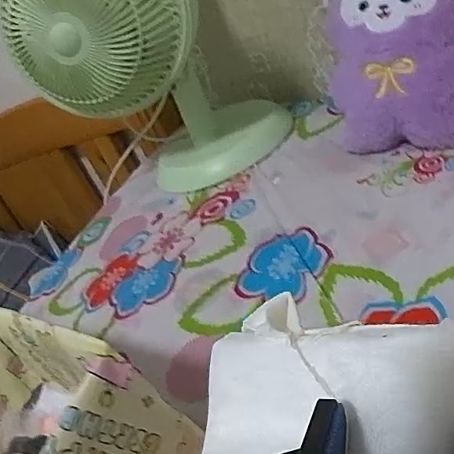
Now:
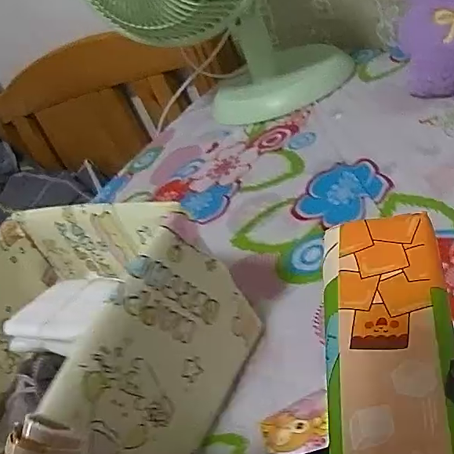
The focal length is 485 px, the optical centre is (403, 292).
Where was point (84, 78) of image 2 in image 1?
[33, 141]
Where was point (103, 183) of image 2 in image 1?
[60, 249]
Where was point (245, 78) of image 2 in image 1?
[185, 141]
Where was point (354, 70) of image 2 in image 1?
[293, 127]
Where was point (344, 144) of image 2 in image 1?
[283, 212]
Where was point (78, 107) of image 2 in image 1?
[30, 169]
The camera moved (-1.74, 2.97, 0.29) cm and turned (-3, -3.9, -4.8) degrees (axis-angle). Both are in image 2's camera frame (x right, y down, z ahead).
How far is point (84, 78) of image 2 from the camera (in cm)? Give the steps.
Same point in image 1: (33, 141)
Lens distortion: too large to triangulate
Depth by eye: about 71.2 cm
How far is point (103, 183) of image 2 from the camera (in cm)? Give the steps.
Same point in image 1: (60, 249)
Lens distortion: too large to triangulate
Depth by eye: about 91.1 cm
